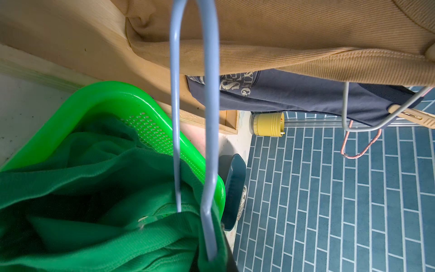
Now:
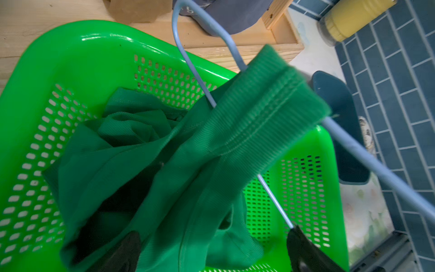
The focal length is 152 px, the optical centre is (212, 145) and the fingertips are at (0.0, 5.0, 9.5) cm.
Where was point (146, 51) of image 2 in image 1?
[152, 115]
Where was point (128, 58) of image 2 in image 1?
[137, 111]
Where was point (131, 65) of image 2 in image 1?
[135, 112]
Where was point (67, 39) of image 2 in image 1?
[112, 89]
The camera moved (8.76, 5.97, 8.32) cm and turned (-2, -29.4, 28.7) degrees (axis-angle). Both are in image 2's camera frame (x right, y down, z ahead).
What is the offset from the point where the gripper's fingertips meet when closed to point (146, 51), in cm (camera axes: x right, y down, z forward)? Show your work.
In image 1: (152, 115)
Lens distortion: small
Without the rotation = (152, 115) rotated by (2, 29.4, -28.7) degrees = (222, 124)
Parallax in x = 222 - 146 = 76 px
Pixels from centre = 222 - 212 = 10 px
Depth = (focal length × move right - pixels from centre × move ahead) / parallax = (152 × 8.76 - 10 × 8.32) / 76 = (1331.52 - 83.2) / 76 = 1248.32 / 76 = 16.4 cm
Right of the camera ≈ -7.1 cm
Down from the camera ≈ -9.5 cm
From the fingertips = (right, down, depth) - fingertips = (-7.1, -9.5, 16.4) - (0.0, 5.0, 9.5) = (-7.1, -14.5, 6.9) cm
Between the fingers? no
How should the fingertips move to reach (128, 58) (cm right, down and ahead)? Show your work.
In image 1: (137, 111)
Lens distortion: small
Without the rotation = (137, 111) rotated by (2, 29.4, -28.7) degrees = (210, 128)
Parallax in x = 210 - 128 = 82 px
Pixels from centre = 210 - 212 = -2 px
Depth = (focal length × move right - pixels from centre × move ahead) / parallax = (152 × 8.76 - (-2) × 8.32) / 82 = (1331.52 - (-16.64)) / 82 = 1348.16 / 82 = 16.4 cm
Right of the camera ≈ -9.0 cm
Down from the camera ≈ -8.8 cm
From the fingertips = (right, down, depth) - fingertips = (-9.0, -8.8, 16.4) - (0.0, 5.0, 9.5) = (-9.0, -13.8, 6.9) cm
Between the fingers? no
